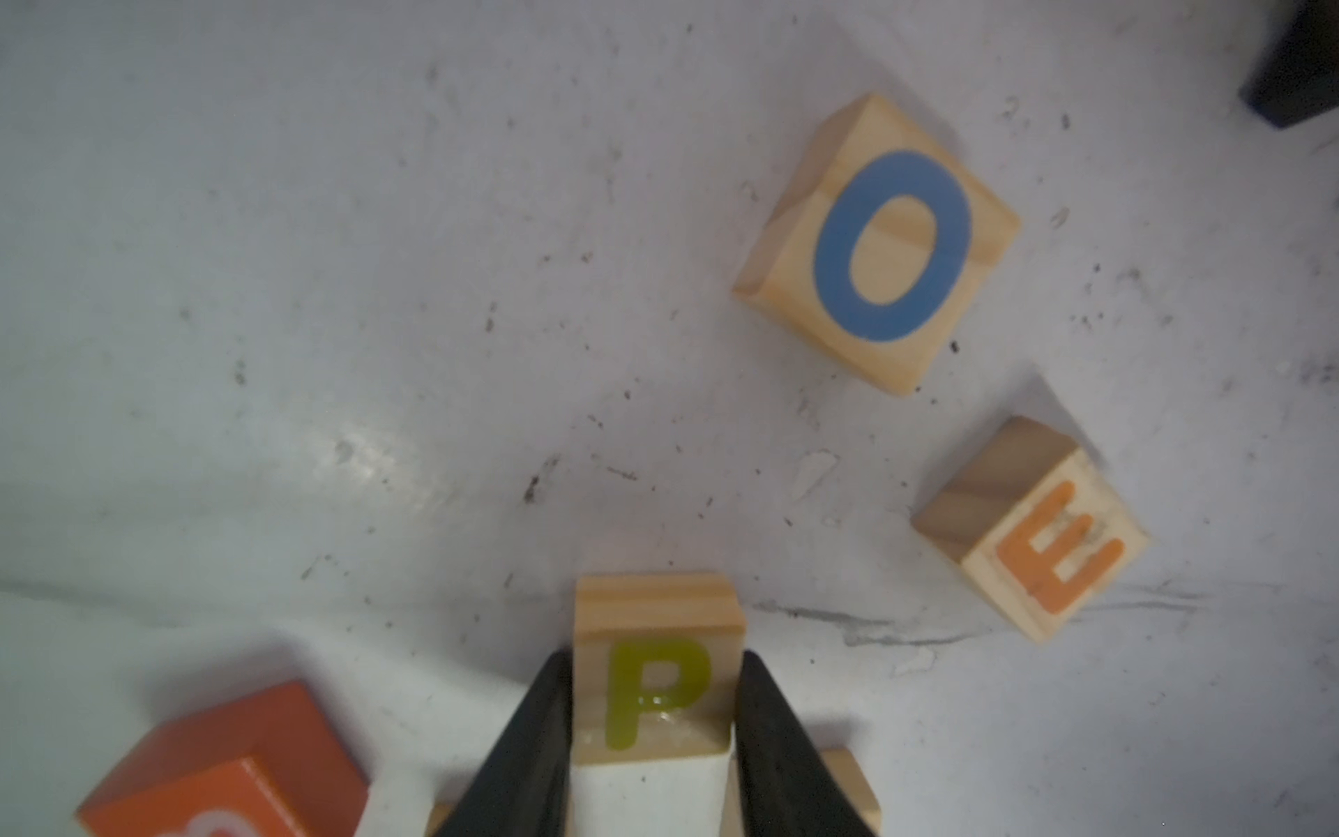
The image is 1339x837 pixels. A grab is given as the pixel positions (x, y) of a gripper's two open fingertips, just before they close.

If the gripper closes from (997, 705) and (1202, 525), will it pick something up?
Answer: No

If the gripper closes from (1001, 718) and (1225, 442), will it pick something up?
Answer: No

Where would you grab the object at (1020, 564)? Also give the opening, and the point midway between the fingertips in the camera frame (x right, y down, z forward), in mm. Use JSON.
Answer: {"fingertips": [[871, 621], [1157, 416]], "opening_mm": 70, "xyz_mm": [74, 21, 98]}

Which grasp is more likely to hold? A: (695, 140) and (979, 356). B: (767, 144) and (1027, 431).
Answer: A

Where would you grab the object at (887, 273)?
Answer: [[719, 158], [961, 345]]

